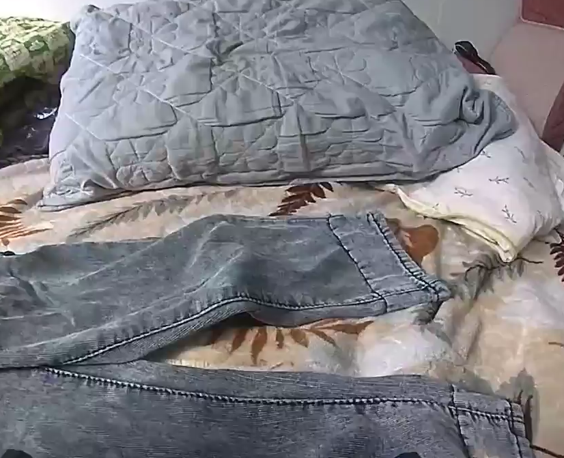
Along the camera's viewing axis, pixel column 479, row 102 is 50.1 centimeters out.
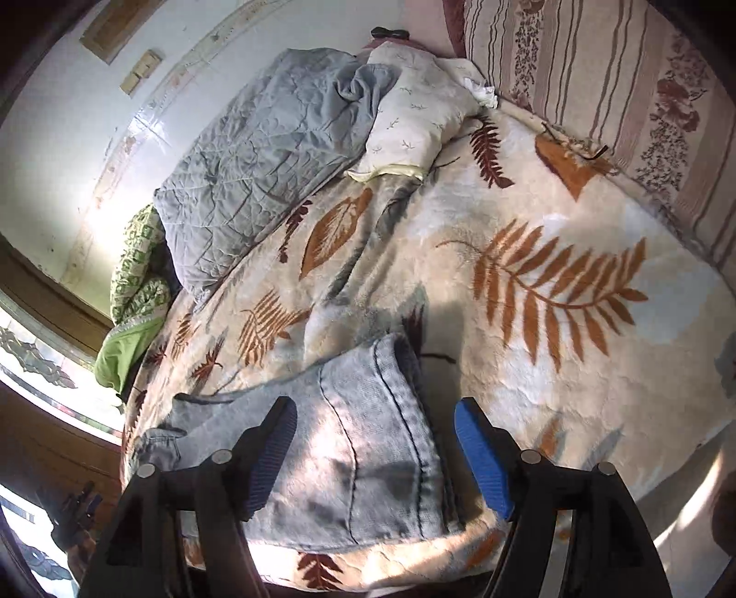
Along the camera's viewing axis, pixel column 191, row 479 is 6.2 centimeters out.
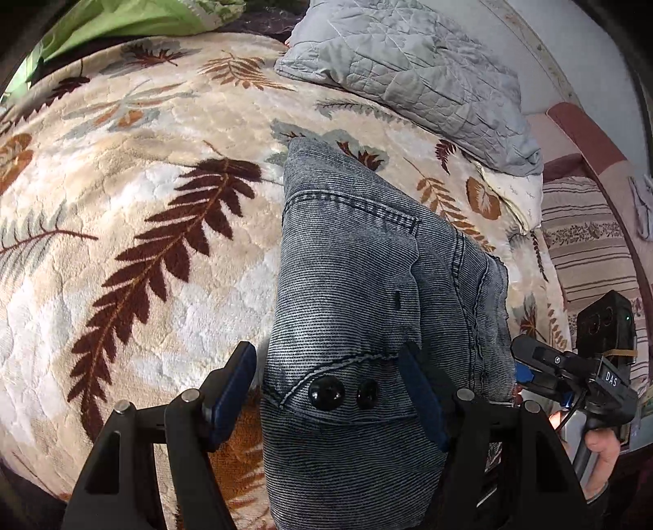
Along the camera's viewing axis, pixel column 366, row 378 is 10.3 centimeters out.
